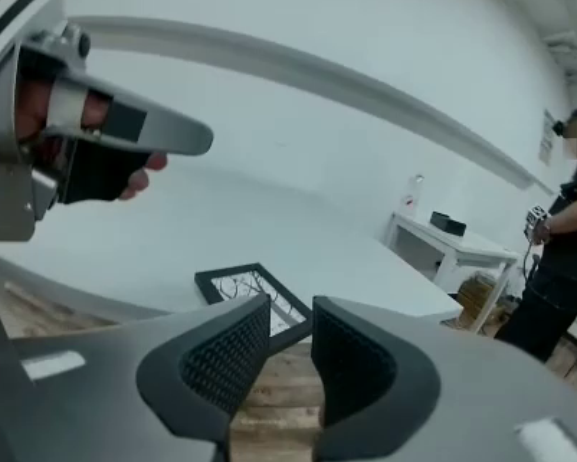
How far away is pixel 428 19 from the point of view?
0.80 m

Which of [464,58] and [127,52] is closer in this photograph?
[127,52]

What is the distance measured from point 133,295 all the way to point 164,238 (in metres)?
0.17

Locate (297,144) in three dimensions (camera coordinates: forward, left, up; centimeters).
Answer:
(111.7, -4.6, 46.7)

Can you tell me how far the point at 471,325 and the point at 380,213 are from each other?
122.2 cm

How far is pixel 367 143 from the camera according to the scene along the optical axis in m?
1.17

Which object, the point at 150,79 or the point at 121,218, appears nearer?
the point at 121,218

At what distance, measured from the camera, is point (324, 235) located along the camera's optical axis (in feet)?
2.05

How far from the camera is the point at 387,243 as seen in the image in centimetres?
138.3

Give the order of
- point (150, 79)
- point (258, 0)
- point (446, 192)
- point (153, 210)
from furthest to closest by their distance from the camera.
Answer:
point (446, 192), point (150, 79), point (258, 0), point (153, 210)

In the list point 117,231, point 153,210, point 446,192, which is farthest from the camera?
point 446,192

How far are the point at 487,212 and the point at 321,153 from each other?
5.334 feet

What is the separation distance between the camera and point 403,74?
3.004 feet

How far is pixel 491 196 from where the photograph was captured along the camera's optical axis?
1461mm

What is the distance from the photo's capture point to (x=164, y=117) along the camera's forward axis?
4.04 inches

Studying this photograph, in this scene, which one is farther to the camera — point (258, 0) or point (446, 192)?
point (446, 192)

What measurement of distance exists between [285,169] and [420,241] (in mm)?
1104

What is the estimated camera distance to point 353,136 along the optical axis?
1140mm

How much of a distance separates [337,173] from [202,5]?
1.17 meters

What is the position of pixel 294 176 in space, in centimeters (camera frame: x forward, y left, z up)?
(117.6, -3.1, 30.1)

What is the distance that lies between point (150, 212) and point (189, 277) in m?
0.27

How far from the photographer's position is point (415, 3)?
0.76 m

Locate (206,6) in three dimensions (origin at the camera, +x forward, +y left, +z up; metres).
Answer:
(0.689, 0.420, 1.069)
